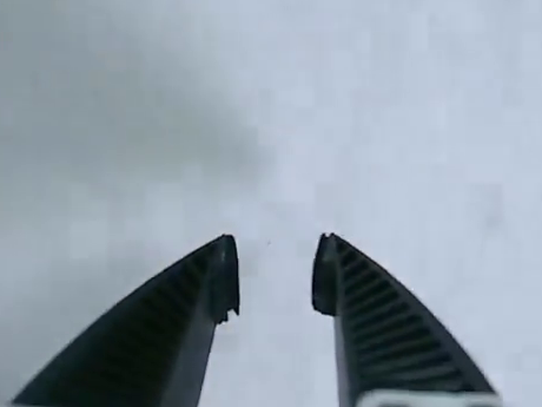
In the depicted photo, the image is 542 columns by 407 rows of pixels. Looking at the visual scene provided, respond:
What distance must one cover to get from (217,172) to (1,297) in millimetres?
71

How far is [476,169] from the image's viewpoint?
0.156m

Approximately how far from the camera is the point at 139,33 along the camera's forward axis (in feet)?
0.446

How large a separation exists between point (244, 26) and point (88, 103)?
4.6 centimetres

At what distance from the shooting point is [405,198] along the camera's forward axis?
0.158m

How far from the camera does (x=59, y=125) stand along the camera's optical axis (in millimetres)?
141

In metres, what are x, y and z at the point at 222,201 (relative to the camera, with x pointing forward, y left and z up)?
(0.152, 0.014, 0.001)

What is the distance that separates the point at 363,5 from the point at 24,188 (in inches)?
4.09

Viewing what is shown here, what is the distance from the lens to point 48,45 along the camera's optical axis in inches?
5.30

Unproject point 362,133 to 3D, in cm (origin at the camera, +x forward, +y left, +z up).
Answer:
(15.0, -2.6, 2.0)

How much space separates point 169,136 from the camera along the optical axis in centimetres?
14.5

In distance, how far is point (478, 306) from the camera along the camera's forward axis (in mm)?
172

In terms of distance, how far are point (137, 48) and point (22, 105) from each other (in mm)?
33

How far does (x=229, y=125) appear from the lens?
0.478 feet

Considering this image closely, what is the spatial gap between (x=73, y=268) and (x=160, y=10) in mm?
76

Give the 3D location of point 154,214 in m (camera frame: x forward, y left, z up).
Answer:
(0.151, 0.033, -0.003)

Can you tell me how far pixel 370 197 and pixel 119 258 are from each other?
0.075m

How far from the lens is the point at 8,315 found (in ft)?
0.510
